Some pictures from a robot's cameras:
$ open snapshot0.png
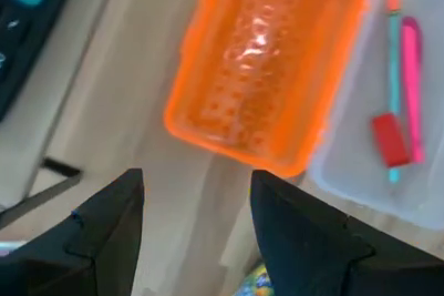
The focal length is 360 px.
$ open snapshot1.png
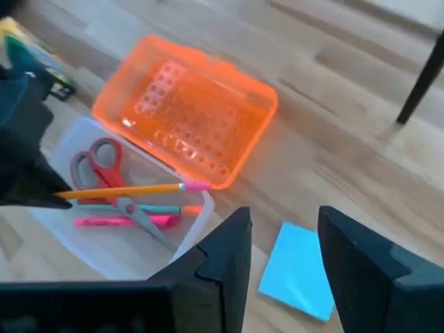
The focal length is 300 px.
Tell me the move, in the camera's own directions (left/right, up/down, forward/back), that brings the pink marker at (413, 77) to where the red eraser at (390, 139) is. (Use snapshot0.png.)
0.9 inches left, 2.3 inches down, 0.1 inches back.
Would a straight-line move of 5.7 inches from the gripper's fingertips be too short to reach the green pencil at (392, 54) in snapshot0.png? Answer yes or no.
Yes.
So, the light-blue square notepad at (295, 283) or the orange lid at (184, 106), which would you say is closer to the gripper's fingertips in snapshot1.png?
The light-blue square notepad.
